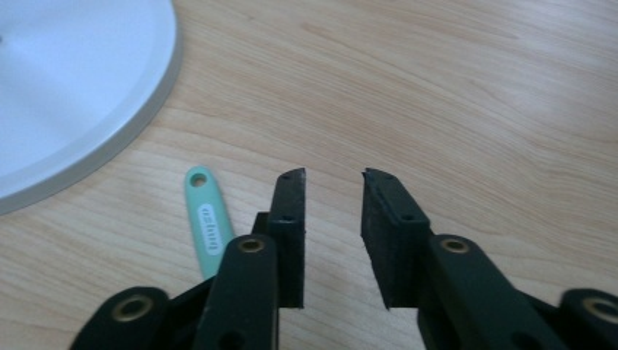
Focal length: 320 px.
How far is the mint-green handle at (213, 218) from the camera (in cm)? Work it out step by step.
Real size ≈ 1.6 cm
Edges: (191, 224), (226, 216)
Size in pixels = √((226 − 191)² + (224 − 216)²) = 36 px
Depth = focal length × real size / size in pixels = 320 × 1.6 / 36 = 14.2 cm
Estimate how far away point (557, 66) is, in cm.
21.2
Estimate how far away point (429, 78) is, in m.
0.20
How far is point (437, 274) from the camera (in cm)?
6.5
